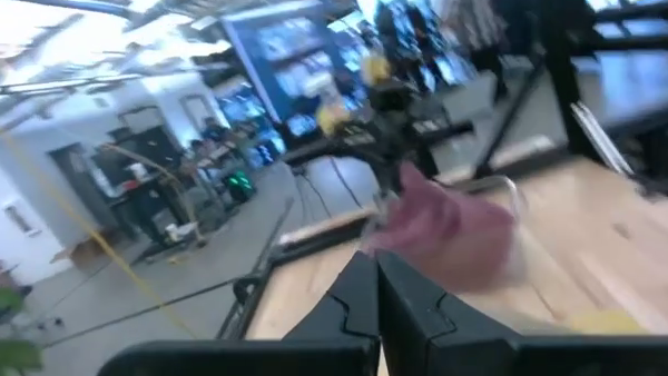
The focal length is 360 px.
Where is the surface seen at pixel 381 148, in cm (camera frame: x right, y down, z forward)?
(8.1, -6.7, 61.5)

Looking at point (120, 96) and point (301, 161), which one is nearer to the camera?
point (301, 161)

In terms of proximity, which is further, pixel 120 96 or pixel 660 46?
pixel 120 96

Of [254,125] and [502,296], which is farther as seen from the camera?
[254,125]

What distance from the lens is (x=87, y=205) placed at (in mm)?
4875

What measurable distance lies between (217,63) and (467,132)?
4800 millimetres

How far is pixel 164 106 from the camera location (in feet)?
16.42

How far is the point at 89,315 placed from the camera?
3.72m

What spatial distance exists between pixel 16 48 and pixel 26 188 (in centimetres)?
167.7

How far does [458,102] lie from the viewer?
1.33 m

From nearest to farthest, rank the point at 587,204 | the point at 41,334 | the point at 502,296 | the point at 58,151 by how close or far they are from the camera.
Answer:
the point at 502,296 < the point at 587,204 < the point at 41,334 < the point at 58,151

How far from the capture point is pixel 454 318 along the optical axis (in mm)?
63

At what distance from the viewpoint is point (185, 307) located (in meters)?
2.95

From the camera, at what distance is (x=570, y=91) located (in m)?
0.70

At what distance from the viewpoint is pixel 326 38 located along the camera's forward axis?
1.68 metres

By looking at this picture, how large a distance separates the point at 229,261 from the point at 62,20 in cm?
337.1

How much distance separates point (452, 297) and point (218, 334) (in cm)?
259.9

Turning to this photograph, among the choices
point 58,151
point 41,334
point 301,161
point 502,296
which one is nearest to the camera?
point 502,296

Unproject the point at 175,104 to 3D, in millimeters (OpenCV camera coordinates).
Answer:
(-2217, -1174, 5062)

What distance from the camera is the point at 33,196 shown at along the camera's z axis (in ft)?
14.89

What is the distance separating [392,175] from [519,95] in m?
0.30

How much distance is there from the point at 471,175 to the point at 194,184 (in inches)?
175.47

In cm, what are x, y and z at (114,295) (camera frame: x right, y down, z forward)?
(-244.7, 119.6, 397.1)
